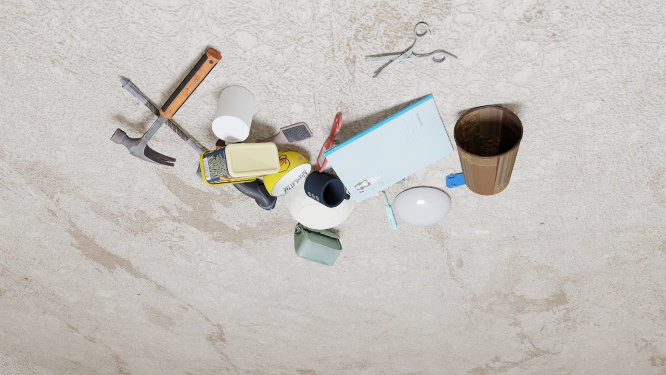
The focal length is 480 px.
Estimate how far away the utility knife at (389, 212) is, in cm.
127.6
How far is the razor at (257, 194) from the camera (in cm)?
120.6
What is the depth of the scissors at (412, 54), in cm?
89.7
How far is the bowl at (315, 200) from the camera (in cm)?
124.4
